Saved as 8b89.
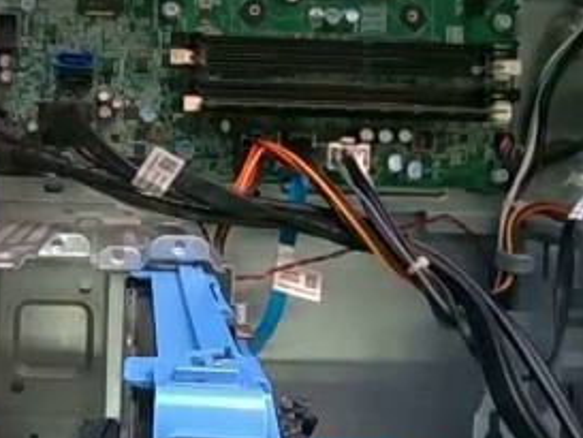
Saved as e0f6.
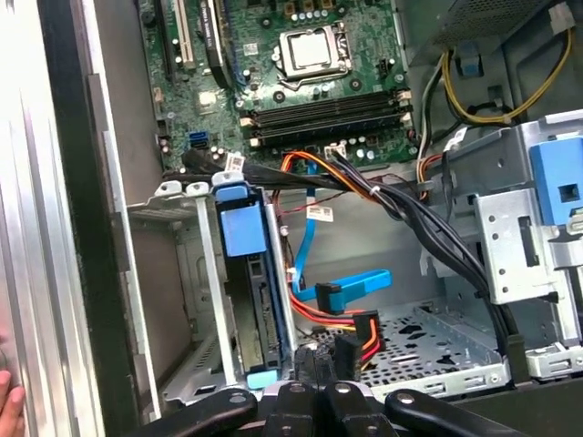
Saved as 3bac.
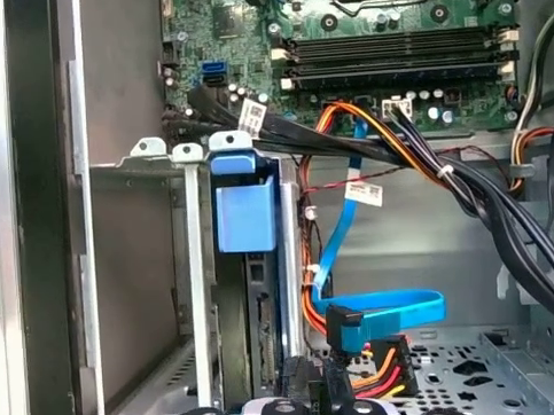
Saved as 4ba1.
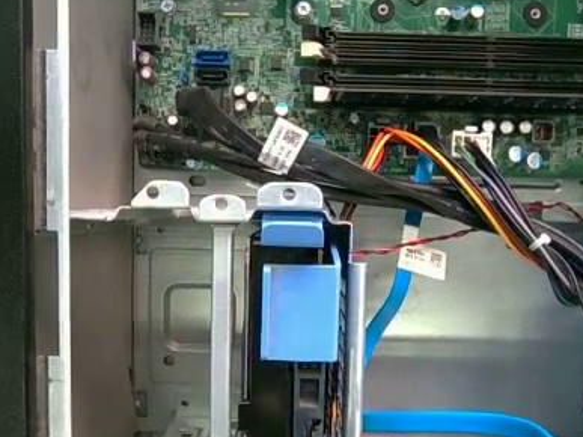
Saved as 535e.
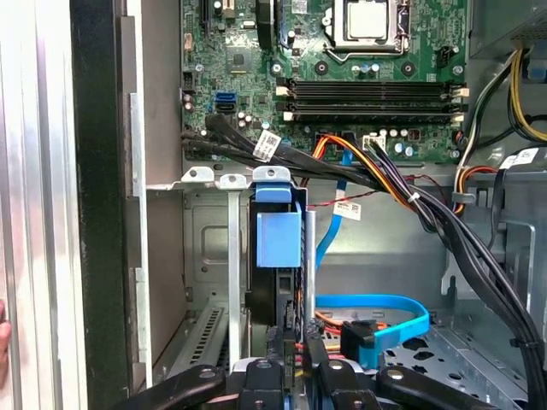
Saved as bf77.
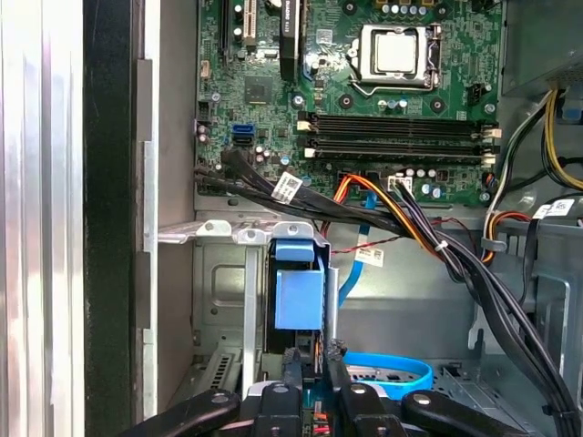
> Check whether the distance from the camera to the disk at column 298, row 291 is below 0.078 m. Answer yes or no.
no
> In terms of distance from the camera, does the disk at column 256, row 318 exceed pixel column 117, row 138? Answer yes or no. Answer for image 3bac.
no
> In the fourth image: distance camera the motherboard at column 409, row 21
0.297 m
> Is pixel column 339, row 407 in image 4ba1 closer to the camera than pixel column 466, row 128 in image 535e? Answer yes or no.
yes
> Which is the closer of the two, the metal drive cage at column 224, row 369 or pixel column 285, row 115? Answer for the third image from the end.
the metal drive cage at column 224, row 369
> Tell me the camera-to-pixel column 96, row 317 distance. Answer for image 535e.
0.146 m
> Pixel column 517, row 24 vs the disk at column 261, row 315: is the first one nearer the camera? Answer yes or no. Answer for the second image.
no
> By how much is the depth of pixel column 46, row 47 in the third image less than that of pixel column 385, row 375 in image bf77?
0.119 m
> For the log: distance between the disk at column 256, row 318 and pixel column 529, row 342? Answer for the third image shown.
0.221 m
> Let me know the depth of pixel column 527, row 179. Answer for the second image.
0.205 m
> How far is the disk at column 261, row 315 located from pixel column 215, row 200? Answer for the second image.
0.070 m
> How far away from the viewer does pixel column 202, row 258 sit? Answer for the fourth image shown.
0.314 m
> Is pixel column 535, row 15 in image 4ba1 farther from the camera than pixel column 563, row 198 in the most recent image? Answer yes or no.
yes
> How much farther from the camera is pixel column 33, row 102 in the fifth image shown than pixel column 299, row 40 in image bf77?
0.082 m
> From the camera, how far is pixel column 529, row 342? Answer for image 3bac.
0.306 m
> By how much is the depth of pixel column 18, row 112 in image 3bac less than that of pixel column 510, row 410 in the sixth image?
0.090 m
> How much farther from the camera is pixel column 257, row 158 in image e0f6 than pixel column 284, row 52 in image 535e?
0.056 m
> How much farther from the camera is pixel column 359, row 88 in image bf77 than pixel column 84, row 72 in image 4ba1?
0.059 m
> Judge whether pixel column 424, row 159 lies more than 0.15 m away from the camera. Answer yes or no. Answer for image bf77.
yes
